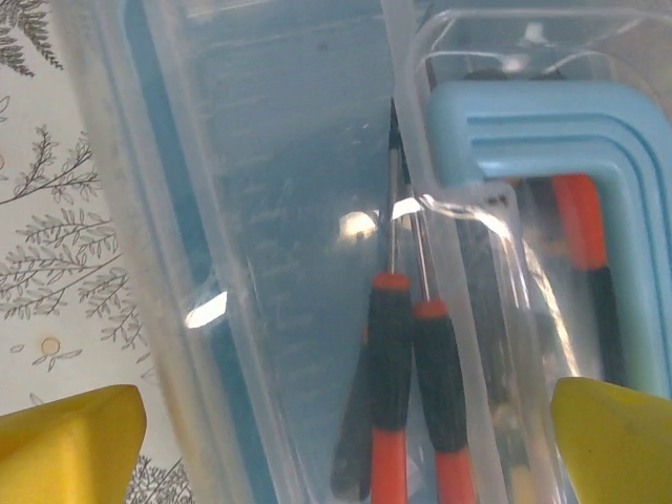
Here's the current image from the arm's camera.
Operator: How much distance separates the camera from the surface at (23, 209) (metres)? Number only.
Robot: 0.19
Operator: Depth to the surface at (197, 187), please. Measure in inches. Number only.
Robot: 8
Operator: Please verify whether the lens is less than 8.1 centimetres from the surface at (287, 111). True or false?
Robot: False
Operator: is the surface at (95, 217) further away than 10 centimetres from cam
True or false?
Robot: True
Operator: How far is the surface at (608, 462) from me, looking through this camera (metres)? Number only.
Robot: 0.08
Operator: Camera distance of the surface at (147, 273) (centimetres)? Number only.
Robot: 19
